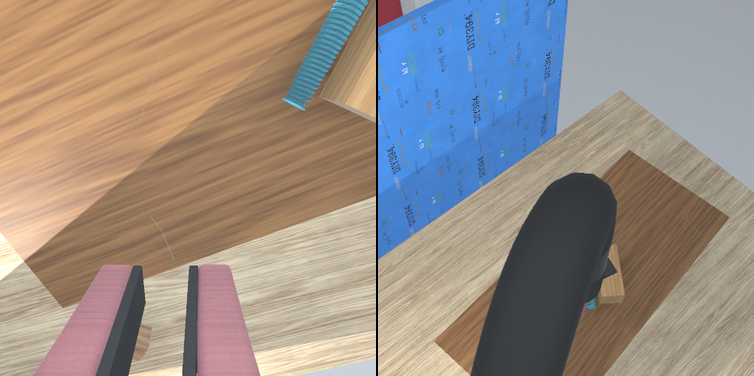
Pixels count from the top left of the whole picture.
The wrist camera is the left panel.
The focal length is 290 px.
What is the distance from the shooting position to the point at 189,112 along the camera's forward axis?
185 mm

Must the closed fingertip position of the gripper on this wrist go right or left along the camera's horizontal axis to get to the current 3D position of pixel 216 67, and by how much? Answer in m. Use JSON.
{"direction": "right", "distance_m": 0.023}

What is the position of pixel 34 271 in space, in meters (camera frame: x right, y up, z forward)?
(-0.121, -0.066, 0.237)

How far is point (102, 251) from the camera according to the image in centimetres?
22.8

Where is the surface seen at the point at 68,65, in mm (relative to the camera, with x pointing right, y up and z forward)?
(-70, 72, 175)

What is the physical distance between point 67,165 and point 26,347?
0.188 m

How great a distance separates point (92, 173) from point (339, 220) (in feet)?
0.605

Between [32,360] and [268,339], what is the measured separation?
22.1 cm

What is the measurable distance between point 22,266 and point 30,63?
15.3cm

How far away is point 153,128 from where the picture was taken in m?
0.189

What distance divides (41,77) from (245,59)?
0.123 metres

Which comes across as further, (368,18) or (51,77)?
(51,77)

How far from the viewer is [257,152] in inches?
7.64

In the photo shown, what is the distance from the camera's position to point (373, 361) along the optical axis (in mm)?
1589

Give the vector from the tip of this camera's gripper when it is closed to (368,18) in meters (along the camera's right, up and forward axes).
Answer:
(0.105, 0.120, 0.071)

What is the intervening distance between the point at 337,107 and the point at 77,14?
0.538 ft

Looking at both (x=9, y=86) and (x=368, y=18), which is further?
(x=9, y=86)

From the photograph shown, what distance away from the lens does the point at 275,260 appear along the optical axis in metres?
0.231

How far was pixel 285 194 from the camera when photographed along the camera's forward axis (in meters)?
0.206

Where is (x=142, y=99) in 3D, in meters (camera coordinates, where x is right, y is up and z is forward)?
(-0.028, 0.055, 0.182)

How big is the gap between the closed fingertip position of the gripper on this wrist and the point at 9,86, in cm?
16.6

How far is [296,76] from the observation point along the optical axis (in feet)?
0.542

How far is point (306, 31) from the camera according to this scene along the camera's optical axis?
0.165m
